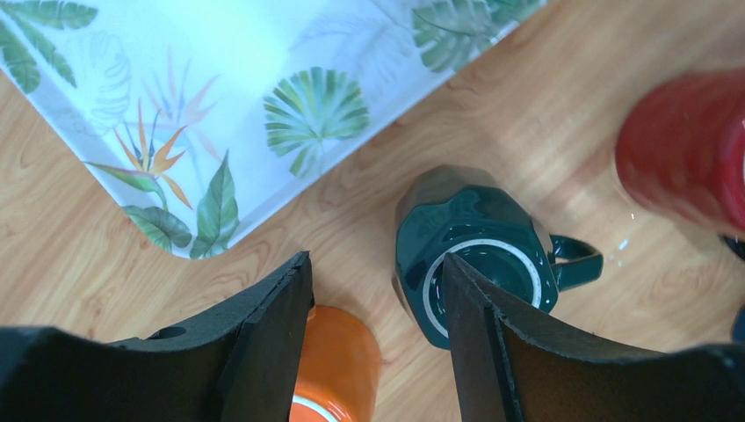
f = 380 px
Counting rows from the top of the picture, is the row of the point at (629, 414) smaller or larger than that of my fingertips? larger
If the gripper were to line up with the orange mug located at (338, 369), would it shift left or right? left
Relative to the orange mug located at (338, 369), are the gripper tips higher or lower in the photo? higher
